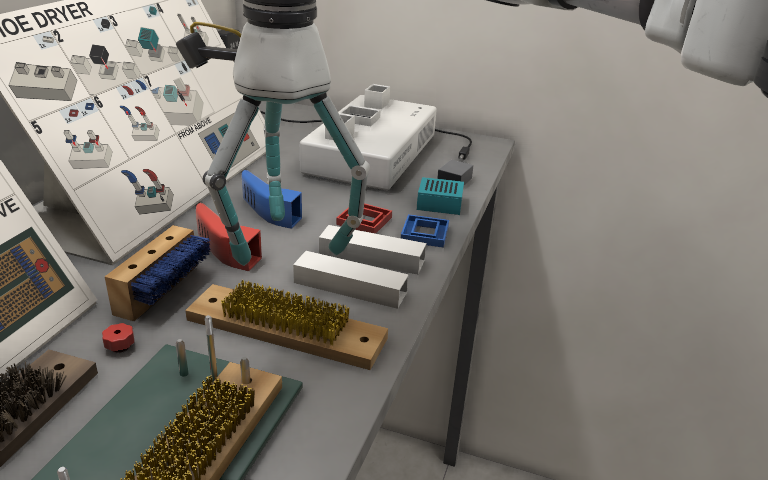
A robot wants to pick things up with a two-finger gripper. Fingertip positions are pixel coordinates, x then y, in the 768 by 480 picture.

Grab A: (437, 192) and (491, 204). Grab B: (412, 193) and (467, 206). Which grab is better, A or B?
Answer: B

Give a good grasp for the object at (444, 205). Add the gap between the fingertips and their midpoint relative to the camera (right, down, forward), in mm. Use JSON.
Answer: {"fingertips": [[411, 197], [468, 204]], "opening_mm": 84, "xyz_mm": [83, -58, 963]}

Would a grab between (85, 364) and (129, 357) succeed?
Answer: No

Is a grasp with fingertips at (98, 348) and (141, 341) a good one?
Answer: Yes

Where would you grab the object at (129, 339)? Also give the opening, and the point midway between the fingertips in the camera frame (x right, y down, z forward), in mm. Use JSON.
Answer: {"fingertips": [[92, 350], [145, 338]], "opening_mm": 50, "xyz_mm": [-265, 104, 656]}

